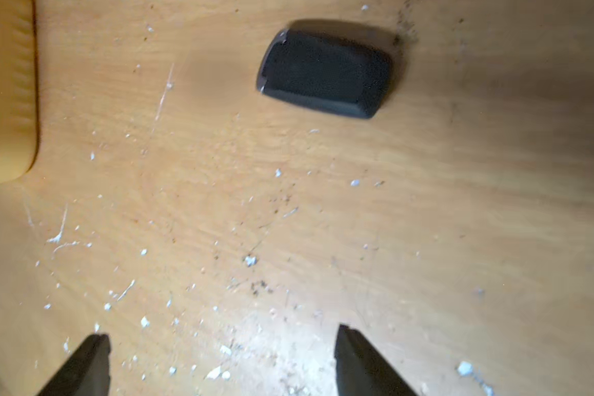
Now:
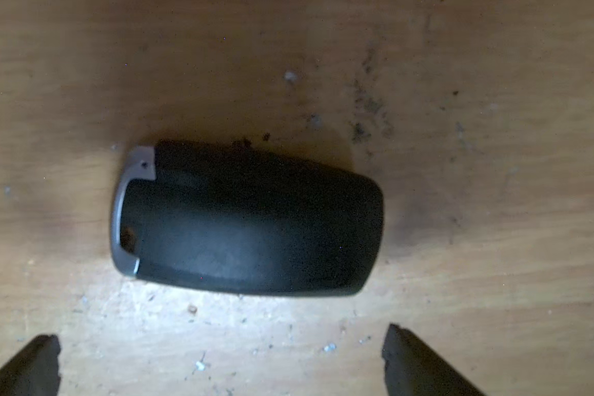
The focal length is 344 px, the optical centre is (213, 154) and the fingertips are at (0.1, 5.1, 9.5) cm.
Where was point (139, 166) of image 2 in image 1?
[280, 36]
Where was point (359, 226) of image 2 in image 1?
[371, 72]
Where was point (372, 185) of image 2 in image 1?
[385, 54]
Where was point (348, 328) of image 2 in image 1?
[369, 170]
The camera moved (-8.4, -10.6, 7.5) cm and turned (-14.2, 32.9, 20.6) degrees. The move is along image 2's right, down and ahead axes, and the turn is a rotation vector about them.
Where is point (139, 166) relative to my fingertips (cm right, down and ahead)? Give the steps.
In image 1: (280, 36)
Lens distortion: small, but non-square pixels can throw off triangulation
Depth ≈ 9.2 cm
Right of the camera = (x - centre x) · depth / focal length = (139 - 213) · 9.2 / 344 = -2.0 cm
Down from the camera = (y - centre y) · depth / focal length = (166 - 154) · 9.2 / 344 = 0.3 cm
From the fingertips = (right, down, depth) - fingertips = (-2.0, 0.3, 9.2) - (0.1, 5.1, 9.5) = (-2.1, -4.8, -0.3) cm
Between the fingers? no
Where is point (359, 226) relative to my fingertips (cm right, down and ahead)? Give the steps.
In image 1: (371, 72)
Lens distortion: small
With the camera's turn undone = (371, 72) rotated by (14.2, -32.9, -20.6) degrees = (115, -35)
Parallax in y = -35 - 226 = -261 px
Pixels from centre = -35 - 154 = -189 px
Depth = (focal length · move down - pixels from centre · move ahead) / parallax = (344 · (-10.6) - (-189) · 7.5) / (-261) = (-3646.4 - (-1417.5)) / (-261) = -2228.9 / (-261) = 8.5 cm
Right of the camera = (x - centre x) · depth / focal length = (359 - 213) · 8.5 / 344 = 3.6 cm
Down from the camera = (y - centre y) · depth / focal length = (226 - 154) · 8.5 / 344 = 1.8 cm
From the fingertips = (right, down, depth) - fingertips = (3.6, 1.8, 8.5) - (0.1, 5.1, 9.5) = (3.5, -3.3, -1.0) cm
Between the fingers? no
